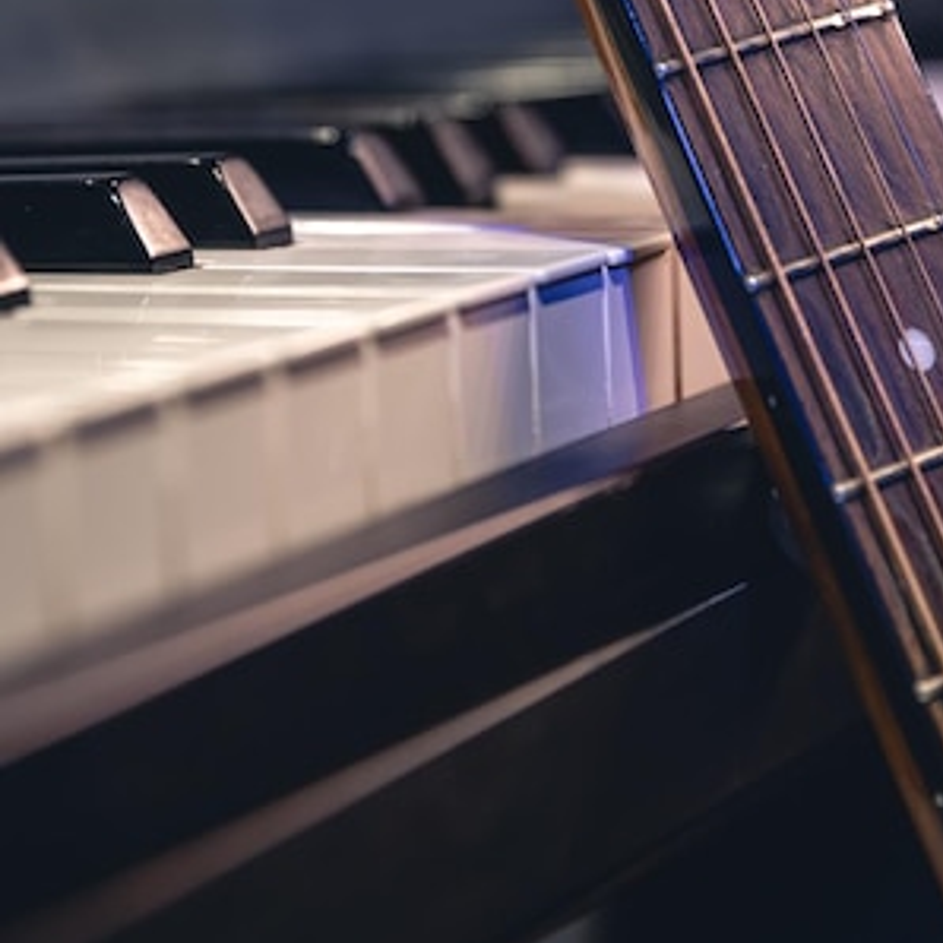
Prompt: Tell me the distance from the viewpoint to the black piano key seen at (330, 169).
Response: approximately 0.697 metres

